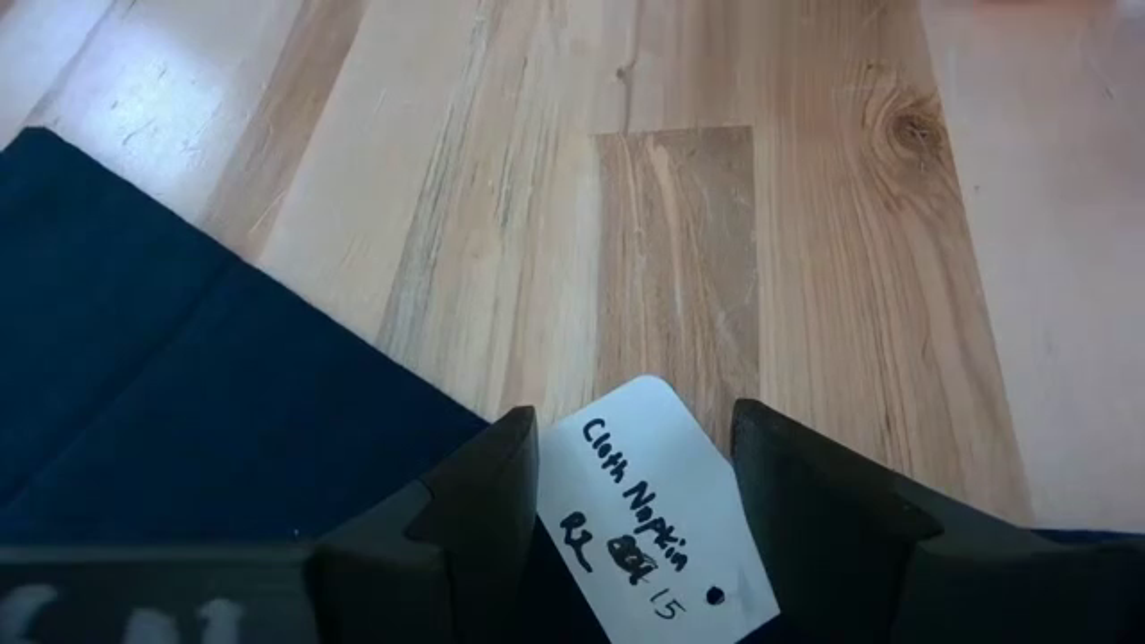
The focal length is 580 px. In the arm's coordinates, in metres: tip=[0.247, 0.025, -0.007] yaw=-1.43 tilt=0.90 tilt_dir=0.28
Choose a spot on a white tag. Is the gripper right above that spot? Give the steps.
White tag: pixel (653, 510)
Where the gripper would land: (633, 434)
Offset right in the image ~ 0.003 m
Offset up in the image ~ -0.016 m
Image right, in the arm's axes = (cos(yaw), sin(yaw)) = (cos(-1.43), sin(-1.43)) = (0.140, -0.990)
Image up, in the arm's axes = (-sin(yaw), cos(yaw)) = (0.990, 0.140)
Move = offset right * image right + offset up * image up = 0.003 * (0.140, -0.990) + (-0.016) * (0.990, 0.140) = (-0.015, -0.005) m
New position = tip + move = (0.247, 0.025) + (-0.015, -0.005) = (0.232, 0.020) m
Distance to move = sqrt((-0.015)**2 + (-0.005)**2) = 0.016 m
Lined up (within 0.02 m)? 0.016 < 0.02, so yes
